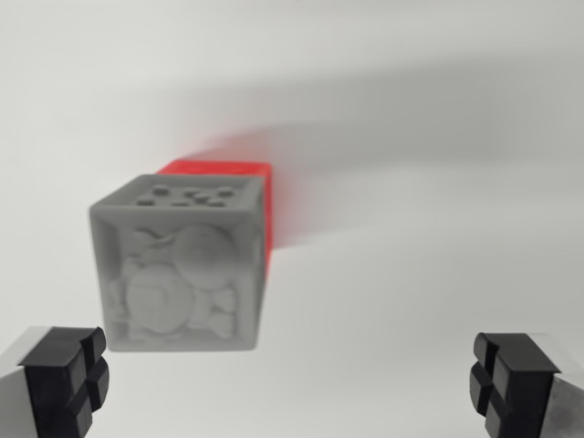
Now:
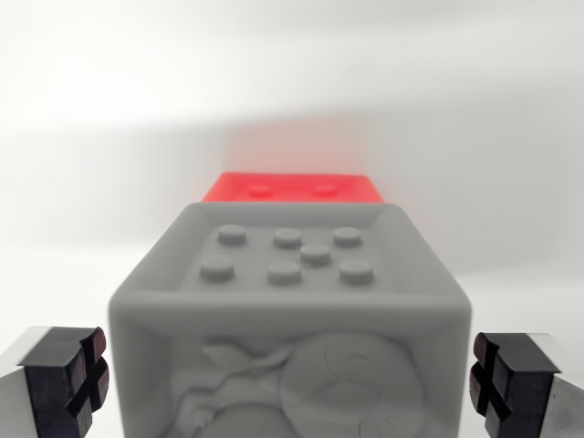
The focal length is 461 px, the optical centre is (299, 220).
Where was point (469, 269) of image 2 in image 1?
[342, 227]
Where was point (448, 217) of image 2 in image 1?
[326, 191]
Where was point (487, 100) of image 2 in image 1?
[345, 113]
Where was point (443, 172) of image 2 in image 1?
[320, 160]
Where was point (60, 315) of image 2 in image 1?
[64, 258]
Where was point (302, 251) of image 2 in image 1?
[194, 195]
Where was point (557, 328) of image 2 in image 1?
[406, 268]
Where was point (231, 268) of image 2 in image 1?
[152, 200]
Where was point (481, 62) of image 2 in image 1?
[339, 88]
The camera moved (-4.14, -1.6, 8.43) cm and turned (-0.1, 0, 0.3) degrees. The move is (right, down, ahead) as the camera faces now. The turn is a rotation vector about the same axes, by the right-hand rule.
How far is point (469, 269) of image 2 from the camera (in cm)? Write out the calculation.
Match in image 1: (342, 227)
Lens distortion: small
Corrected for the turn = (342, 227) rotated by (0.1, 0, -0.3) degrees = (342, 226)
Disparity in x = 342 − 469 = -127 px
Pixels from centre = 342 − 299 = 43 px
Depth = (focal length × move right − pixels from centre × move ahead) ÷ disparity = (461 × (-4.14) − 43 × 8.43) ÷ (-127) = (-1908.54 − 362.49) ÷ (-127) = -2271.03 ÷ (-127) = 17.9 cm
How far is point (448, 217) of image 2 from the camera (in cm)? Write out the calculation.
Match in image 1: (326, 191)
Lens distortion: small
Corrected for the turn = (326, 191) rotated by (0.1, 0, -0.3) degrees = (326, 190)
Disparity in x = 326 − 448 = -122 px
Pixels from centre = 326 − 299 = 27 px
Depth = (focal length × move right − pixels from centre × move ahead) ÷ disparity = (461 × (-4.14) − 27 × 8.43) ÷ (-122) = (-1908.54 − 227.61) ÷ (-122) = -2136.15 ÷ (-122) = 17.5 cm
